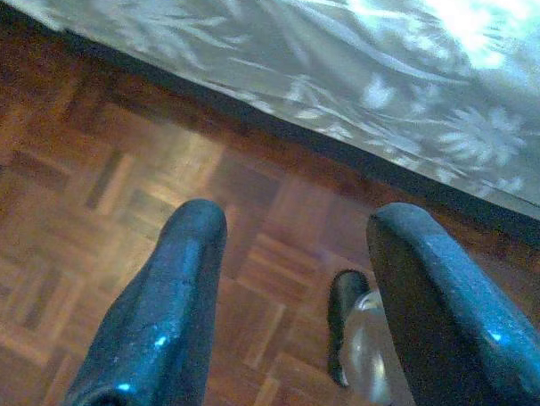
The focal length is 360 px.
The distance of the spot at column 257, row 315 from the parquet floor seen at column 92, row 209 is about 37.5 cm.
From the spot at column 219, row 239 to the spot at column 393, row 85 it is 29.6 cm.
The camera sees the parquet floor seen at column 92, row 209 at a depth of 69.5 cm.
